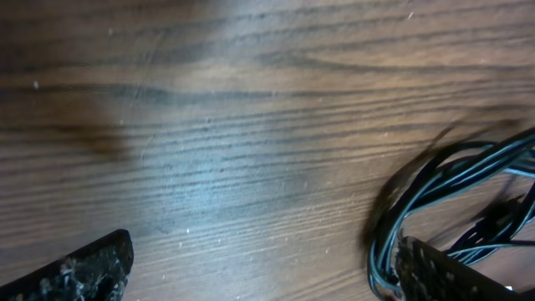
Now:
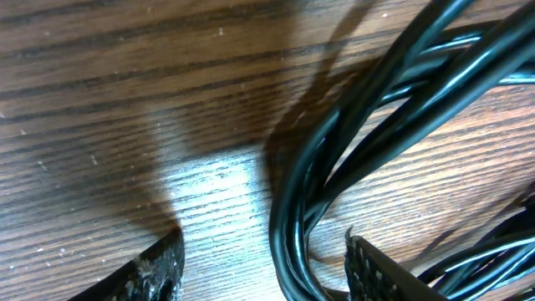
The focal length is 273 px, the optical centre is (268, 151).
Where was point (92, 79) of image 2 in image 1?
[328, 148]
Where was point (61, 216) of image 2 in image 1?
[271, 212]
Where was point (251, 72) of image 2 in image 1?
[388, 150]
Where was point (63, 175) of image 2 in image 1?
[287, 190]
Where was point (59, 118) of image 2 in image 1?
[305, 164]
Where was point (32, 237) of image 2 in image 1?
[250, 222]
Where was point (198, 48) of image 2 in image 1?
[374, 139]
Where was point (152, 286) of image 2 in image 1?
on the gripper
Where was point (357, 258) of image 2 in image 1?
on the gripper
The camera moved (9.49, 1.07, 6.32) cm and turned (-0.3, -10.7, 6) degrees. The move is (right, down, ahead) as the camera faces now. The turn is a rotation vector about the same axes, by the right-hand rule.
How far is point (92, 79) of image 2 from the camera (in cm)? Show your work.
Match in image 1: (328, 148)
Lens distortion: small
With the camera's turn undone = (328, 148) rotated by (0.3, 10.7, -6) degrees = (384, 137)
Shift in x = 384 - 92 = 292 px
Pixels from centre = 384 - 268 = 116 px
Depth = (focal length · move right - pixels from centre · move ahead) / shift = (273 · 9.49 - 116 · 6.32) / 292 = (2590.77 - 733.12) / 292 = 1857.65 / 292 = 6.4 cm
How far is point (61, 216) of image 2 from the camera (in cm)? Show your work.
Match in image 1: (271, 212)
Lens distortion: small
With the camera's turn undone = (271, 212) rotated by (0.3, 10.7, -6) degrees = (329, 208)
Shift in x = 329 - 61 = 268 px
Pixels from centre = 329 - 268 = 61 px
Depth = (focal length · move right - pixels from centre · move ahead) / shift = (273 · 9.49 - 61 · 6.32) / 268 = (2590.77 - 385.52) / 268 = 2205.25 / 268 = 8.2 cm
